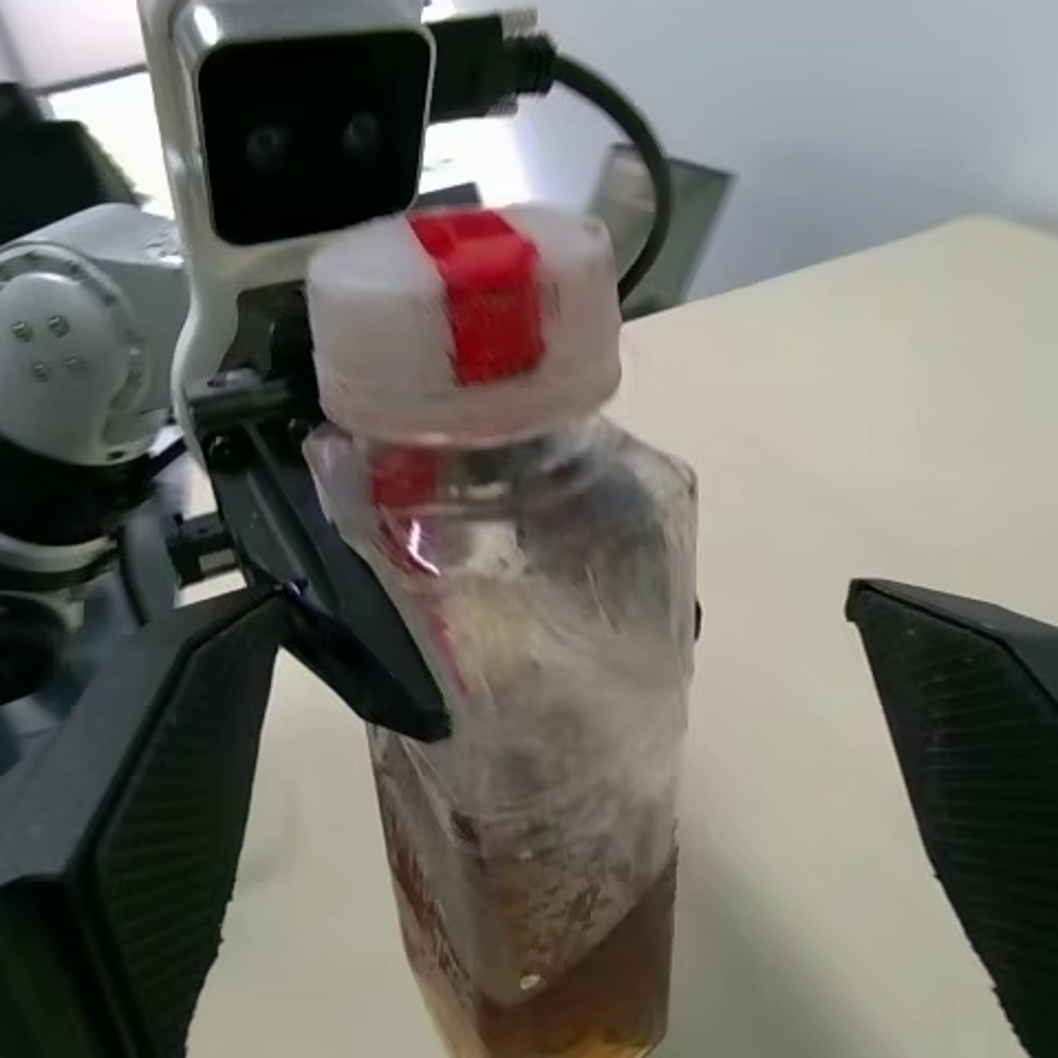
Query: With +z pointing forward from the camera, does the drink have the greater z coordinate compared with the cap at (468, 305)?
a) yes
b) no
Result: a
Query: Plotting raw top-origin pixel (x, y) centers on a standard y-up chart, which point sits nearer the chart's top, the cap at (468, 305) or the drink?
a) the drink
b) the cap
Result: a
